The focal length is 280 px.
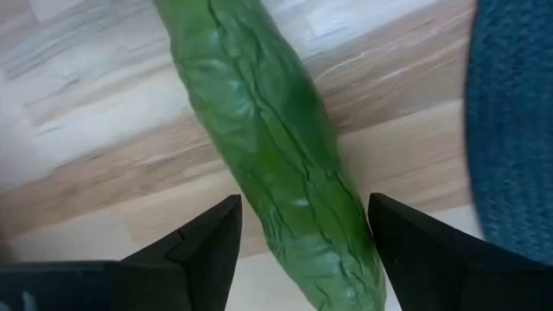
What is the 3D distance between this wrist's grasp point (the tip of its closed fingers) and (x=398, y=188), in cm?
4.4

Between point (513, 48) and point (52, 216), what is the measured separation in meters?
0.231

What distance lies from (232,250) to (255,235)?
48mm

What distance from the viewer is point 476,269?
0.056 meters

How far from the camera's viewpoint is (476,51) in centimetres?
10.3

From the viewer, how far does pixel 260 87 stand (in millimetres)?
87

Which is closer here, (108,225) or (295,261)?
(295,261)

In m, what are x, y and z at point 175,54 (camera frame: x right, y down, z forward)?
(-0.033, -0.033, 0.088)

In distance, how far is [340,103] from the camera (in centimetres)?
11.6

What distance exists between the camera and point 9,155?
0.149 meters

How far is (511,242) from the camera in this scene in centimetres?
11.8

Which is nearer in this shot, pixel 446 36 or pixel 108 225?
pixel 446 36

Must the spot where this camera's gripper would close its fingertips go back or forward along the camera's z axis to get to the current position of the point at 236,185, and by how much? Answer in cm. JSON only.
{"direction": "forward", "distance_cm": 2.3}

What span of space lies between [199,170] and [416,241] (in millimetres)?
97

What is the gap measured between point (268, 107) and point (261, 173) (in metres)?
0.022

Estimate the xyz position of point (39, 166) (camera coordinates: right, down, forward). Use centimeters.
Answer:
(-12.8, 0.4, 14.8)

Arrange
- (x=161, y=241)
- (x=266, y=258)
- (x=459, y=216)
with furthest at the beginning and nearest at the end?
(x=266, y=258), (x=459, y=216), (x=161, y=241)

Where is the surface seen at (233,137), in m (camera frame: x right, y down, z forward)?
(-0.015, -0.007, 0.091)

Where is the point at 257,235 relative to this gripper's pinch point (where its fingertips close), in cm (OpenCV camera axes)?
(-2.1, 1.9, 2.8)

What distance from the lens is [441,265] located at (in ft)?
0.216

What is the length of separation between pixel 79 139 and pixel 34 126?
25 mm

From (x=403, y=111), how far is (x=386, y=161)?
21 millimetres

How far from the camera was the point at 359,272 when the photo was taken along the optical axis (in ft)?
0.322

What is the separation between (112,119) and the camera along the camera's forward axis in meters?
0.134

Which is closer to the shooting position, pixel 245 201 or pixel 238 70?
pixel 238 70

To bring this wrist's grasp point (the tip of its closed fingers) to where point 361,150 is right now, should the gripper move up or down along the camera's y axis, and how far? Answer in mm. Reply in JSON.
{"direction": "up", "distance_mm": 22}

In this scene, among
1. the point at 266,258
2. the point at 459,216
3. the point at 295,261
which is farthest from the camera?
the point at 266,258
